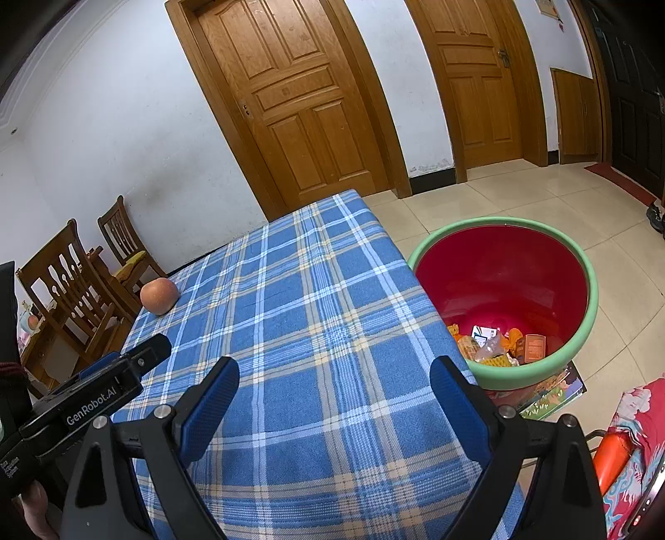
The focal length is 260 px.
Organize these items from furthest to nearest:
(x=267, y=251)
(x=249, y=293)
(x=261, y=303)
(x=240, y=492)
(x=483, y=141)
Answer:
(x=483, y=141), (x=267, y=251), (x=249, y=293), (x=261, y=303), (x=240, y=492)

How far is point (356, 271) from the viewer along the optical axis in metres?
0.29

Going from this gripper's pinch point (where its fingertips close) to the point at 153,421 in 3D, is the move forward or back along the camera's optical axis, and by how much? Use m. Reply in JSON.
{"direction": "back", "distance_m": 0.069}

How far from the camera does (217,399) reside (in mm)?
88

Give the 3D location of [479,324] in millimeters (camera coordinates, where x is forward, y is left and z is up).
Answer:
(442, -289, -69)

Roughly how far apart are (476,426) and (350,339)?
166mm

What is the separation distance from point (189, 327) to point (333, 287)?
232 mm

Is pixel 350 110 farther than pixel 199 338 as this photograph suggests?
Yes

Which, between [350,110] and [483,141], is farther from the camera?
[483,141]

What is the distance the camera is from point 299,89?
4.180 feet

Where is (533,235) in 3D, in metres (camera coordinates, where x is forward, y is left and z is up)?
(0.271, -0.280, 0.075)

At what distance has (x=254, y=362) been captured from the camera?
25.0cm

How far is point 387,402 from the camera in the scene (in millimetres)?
174

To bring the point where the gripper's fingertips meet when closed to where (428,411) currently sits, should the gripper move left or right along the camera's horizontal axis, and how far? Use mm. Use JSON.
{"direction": "right", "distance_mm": 66}

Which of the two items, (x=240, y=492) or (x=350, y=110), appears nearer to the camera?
(x=240, y=492)

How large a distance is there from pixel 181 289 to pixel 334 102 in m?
1.54

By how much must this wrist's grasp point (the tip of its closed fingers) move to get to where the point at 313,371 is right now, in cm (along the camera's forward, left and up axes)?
(8.9, 1.9, -3.7)

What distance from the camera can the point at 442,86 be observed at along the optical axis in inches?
43.03

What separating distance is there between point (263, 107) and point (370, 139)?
0.77m

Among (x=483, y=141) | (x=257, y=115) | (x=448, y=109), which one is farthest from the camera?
(x=483, y=141)

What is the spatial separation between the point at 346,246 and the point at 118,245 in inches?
82.07

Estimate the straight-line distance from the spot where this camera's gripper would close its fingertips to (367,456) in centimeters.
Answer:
8.4

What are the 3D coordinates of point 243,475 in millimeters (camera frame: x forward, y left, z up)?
(159, 74, -154)

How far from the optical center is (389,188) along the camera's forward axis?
5.774 feet

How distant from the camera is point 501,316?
1.391 feet

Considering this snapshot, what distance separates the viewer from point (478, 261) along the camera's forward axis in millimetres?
355

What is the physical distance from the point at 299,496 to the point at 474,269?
0.39m
